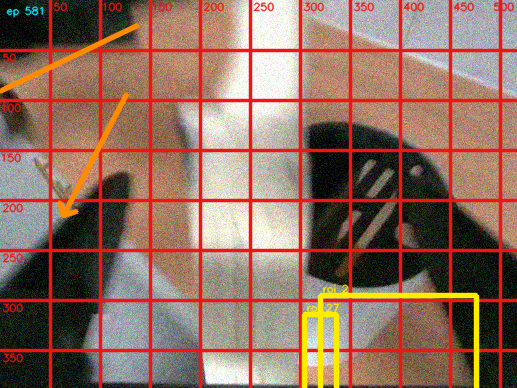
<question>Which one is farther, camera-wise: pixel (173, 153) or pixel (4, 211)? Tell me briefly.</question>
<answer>That's pixel (4, 211).</answer>
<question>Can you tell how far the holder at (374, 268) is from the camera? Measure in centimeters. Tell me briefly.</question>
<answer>I'd estimate 25 centimetres.</answer>
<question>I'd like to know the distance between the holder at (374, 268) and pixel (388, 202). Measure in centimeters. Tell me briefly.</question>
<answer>Looks like 5 centimetres.</answer>
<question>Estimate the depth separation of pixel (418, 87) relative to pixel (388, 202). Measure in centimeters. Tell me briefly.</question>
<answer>Just about 41 centimetres.</answer>
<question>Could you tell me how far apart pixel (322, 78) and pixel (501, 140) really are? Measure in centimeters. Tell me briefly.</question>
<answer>Just about 32 centimetres.</answer>
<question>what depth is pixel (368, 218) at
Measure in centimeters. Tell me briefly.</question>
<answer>It's 27 centimetres away.</answer>
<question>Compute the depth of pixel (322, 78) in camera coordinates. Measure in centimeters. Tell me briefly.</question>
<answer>Pixel (322, 78) sits about 71 centimetres away.</answer>
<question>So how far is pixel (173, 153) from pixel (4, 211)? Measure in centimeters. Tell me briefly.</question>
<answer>About 89 centimetres apart.</answer>
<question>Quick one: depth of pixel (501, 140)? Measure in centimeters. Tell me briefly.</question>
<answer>60 centimetres or so.</answer>
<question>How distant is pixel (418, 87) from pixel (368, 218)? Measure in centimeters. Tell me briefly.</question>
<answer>About 52 centimetres.</answer>
